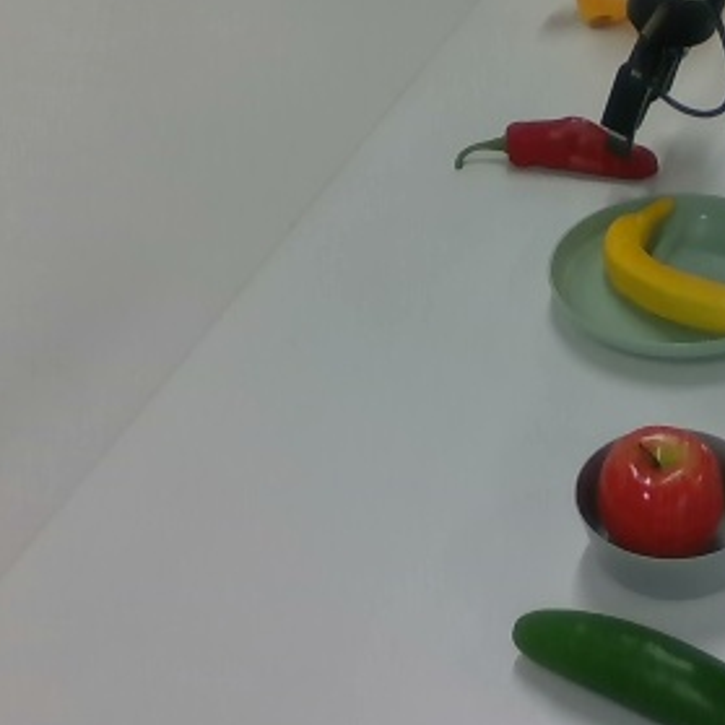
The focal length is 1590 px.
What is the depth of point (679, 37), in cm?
121.9
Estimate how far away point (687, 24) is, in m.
1.208
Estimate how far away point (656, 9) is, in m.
1.206
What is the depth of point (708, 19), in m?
1.211
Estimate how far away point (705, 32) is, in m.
1.224
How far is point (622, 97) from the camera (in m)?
1.236
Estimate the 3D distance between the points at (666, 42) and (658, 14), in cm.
2.6
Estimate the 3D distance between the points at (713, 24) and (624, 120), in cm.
10.1
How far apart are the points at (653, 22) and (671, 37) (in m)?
0.019
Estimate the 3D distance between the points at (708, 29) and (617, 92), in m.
0.085
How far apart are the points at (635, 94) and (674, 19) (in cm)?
6.6
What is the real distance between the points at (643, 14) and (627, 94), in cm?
6.3
